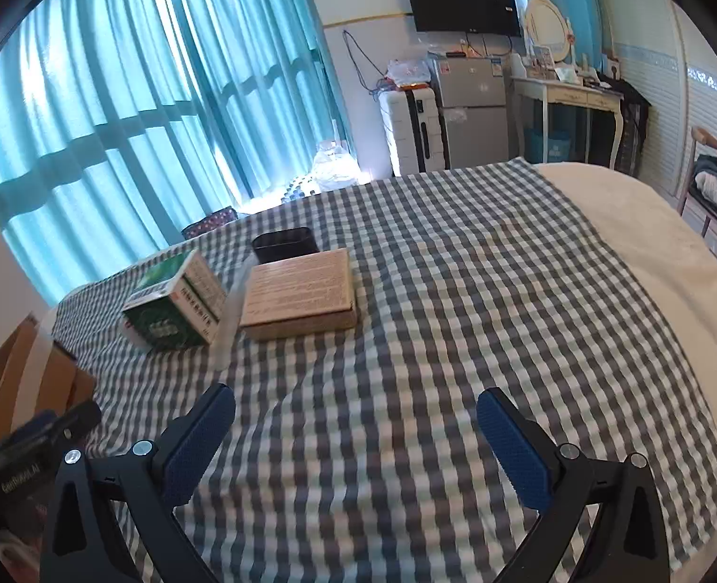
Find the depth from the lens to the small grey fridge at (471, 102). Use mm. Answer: 1160 mm
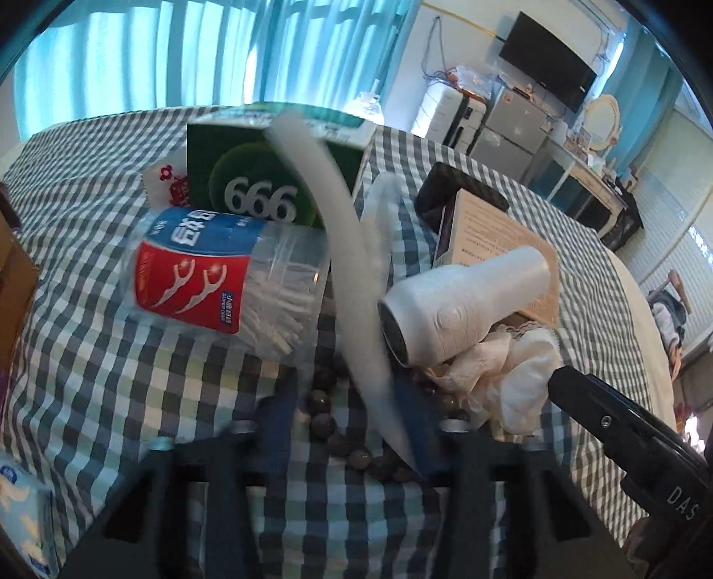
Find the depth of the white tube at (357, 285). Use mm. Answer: 102 mm
